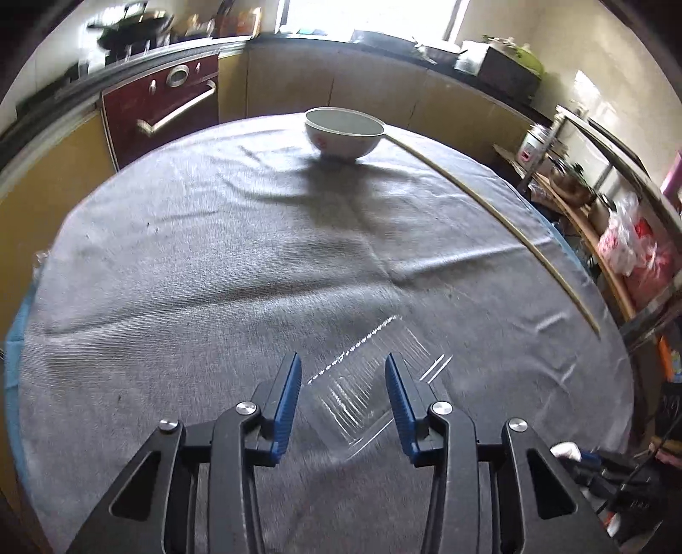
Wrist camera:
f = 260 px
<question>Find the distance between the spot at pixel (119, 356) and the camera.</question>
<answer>The camera is 14.3 cm from the spot at pixel (119, 356).</answer>
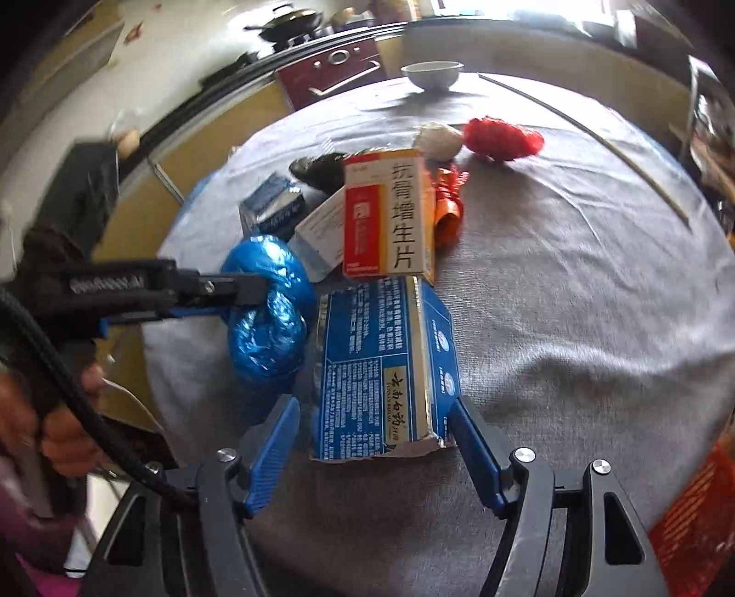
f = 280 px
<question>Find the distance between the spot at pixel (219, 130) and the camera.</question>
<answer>The camera is 49.4 cm from the spot at pixel (219, 130).</answer>
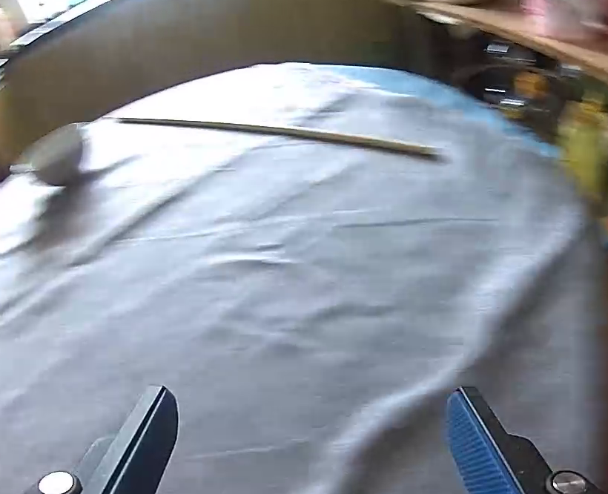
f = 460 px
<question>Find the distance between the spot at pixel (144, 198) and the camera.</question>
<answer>The camera is 47.2 cm from the spot at pixel (144, 198).</answer>
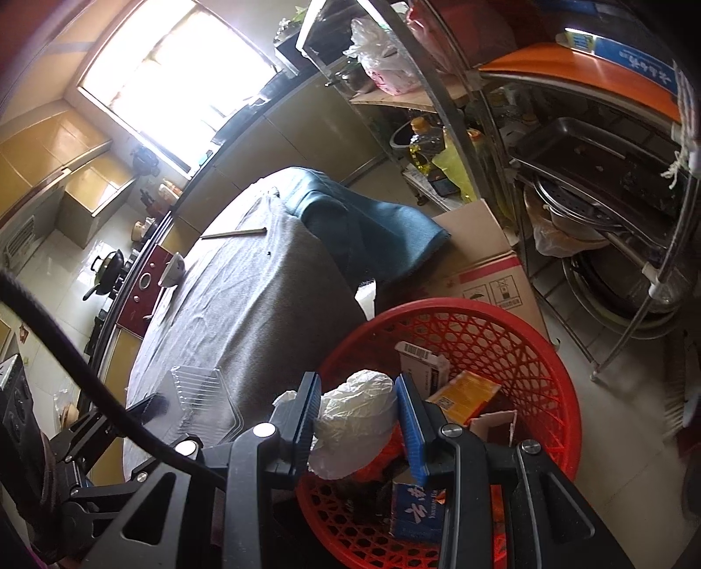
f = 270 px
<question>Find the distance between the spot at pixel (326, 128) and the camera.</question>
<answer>The camera is 130.1 cm from the spot at pixel (326, 128).</answer>
